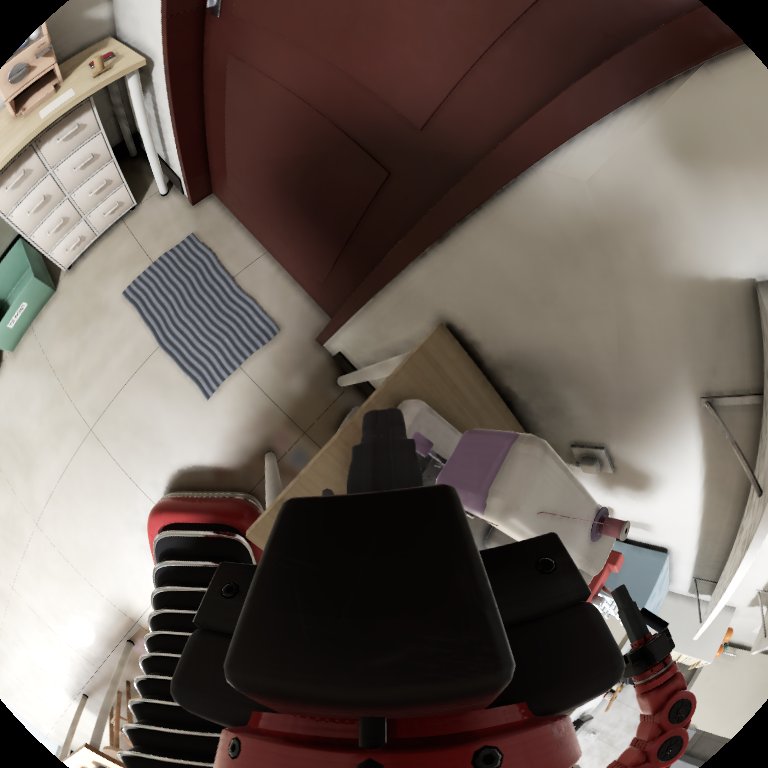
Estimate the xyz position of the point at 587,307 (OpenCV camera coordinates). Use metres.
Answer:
(0.259, -0.097, 0.312)

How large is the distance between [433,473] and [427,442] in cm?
8.7

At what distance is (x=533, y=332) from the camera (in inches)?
16.32

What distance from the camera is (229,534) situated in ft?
2.527

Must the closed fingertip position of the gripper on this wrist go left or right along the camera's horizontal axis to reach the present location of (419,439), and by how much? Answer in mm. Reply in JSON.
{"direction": "right", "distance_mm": 42}

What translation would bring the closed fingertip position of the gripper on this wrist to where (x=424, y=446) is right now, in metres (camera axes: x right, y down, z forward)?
(0.048, 0.053, 0.184)

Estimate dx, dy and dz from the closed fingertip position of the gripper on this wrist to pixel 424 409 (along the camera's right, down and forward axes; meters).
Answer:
(0.060, 0.016, 0.272)

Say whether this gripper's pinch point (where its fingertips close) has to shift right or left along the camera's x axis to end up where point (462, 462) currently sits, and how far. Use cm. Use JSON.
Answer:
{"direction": "right", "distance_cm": 8.7}

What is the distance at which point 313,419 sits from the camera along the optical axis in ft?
3.849

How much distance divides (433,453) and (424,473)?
6.8cm

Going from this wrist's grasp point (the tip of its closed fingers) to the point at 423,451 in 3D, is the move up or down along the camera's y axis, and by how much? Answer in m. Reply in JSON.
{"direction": "down", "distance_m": 0.059}

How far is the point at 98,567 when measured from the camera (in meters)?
0.712

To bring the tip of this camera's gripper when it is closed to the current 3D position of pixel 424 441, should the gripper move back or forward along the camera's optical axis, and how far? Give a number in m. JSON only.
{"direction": "forward", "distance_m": 0.185}

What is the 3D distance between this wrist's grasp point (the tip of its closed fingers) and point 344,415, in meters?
1.075

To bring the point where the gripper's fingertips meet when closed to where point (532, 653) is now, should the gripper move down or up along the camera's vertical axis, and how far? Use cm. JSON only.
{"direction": "down", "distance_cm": 2.1}

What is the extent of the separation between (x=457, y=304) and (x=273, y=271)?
0.940 meters

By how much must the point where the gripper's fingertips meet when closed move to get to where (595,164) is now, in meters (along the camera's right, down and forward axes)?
(0.202, -0.231, 0.012)

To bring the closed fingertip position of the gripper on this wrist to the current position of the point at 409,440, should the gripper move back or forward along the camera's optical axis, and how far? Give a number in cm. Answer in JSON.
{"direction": "back", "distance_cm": 4.1}

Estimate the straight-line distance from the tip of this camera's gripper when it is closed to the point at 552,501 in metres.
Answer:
0.219

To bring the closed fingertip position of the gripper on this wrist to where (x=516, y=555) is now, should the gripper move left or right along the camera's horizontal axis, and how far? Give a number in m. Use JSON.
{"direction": "right", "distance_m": 0.028}
